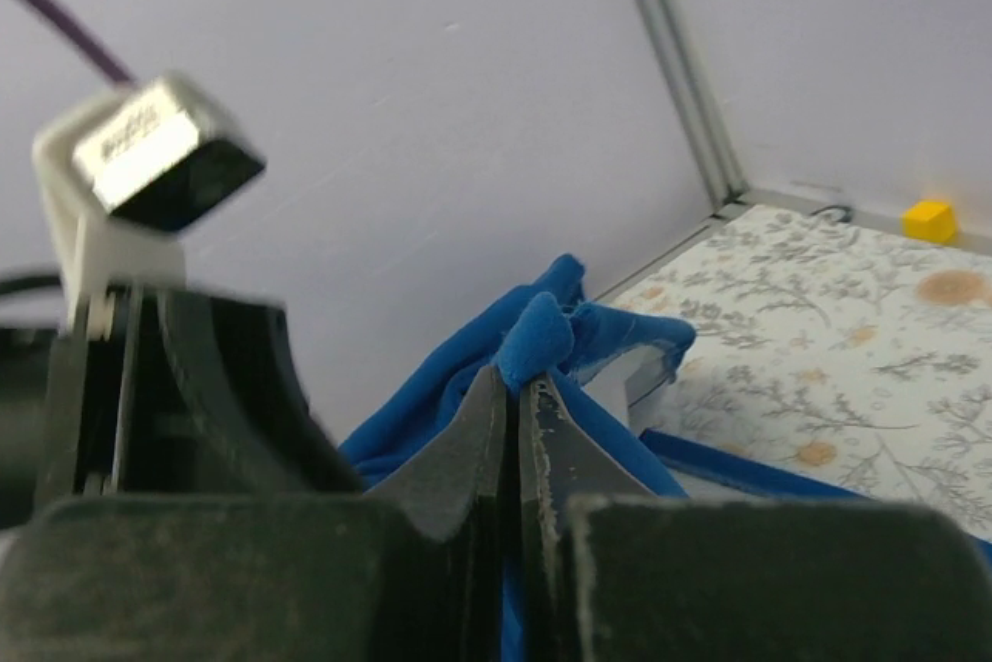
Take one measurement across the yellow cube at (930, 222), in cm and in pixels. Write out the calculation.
Real span ≈ 3.7 cm
Endpoints: (903, 222), (955, 222)
Apparent span = 955 - 903 = 52 px
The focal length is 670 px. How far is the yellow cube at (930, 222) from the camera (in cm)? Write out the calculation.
Distance = focal length * real span / apparent span = 670 * 3.7 / 52 = 47.7 cm
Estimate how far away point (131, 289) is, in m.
0.18
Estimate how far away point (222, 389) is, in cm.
18.3
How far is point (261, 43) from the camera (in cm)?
55.9
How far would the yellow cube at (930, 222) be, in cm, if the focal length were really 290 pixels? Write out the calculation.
Distance = focal length * real span / apparent span = 290 * 3.7 / 52 = 20.6 cm
